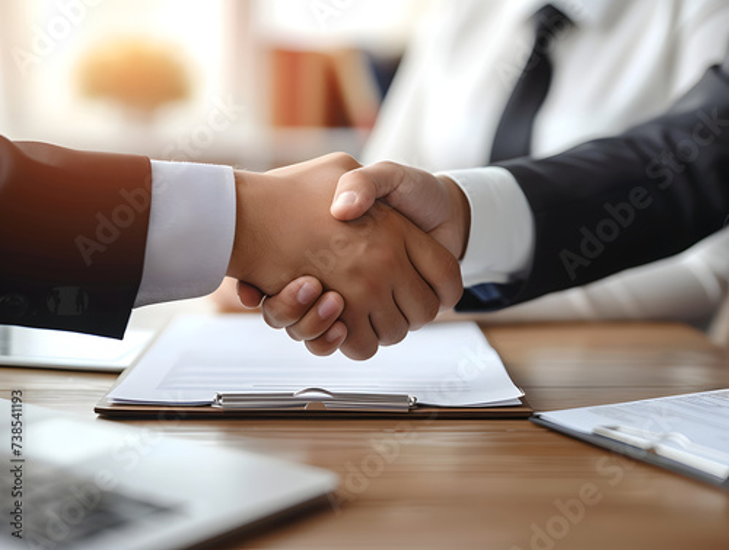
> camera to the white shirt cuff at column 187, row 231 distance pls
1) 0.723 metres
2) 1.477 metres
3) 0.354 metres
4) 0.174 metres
1) 0.723 metres
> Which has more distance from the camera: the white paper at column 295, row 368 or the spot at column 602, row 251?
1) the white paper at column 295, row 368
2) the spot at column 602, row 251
2) the spot at column 602, row 251
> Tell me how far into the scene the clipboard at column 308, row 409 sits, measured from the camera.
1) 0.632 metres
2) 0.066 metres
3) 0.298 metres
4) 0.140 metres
1) 0.632 metres
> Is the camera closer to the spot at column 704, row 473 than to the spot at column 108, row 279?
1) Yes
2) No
1) Yes
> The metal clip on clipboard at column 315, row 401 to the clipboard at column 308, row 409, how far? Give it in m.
0.008 metres
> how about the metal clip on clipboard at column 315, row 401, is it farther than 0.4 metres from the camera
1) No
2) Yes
2) Yes
